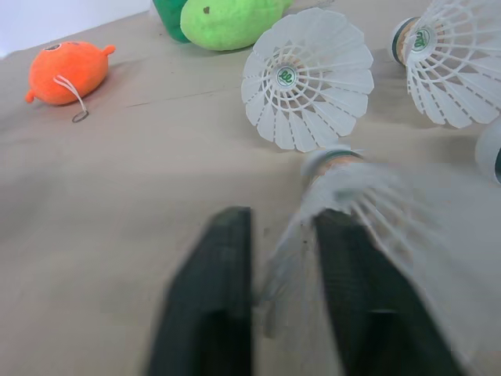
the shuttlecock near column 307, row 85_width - 7.1 cm
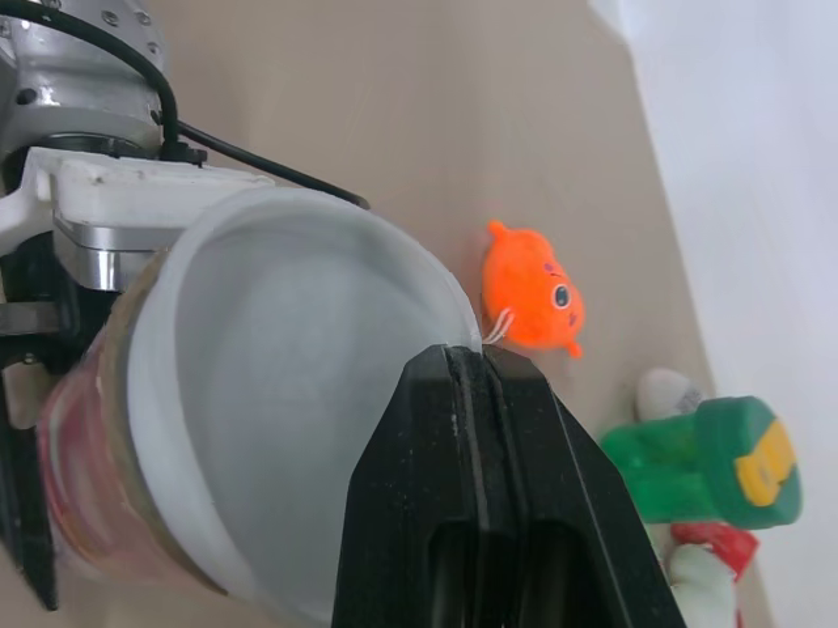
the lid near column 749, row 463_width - 5.9 cm
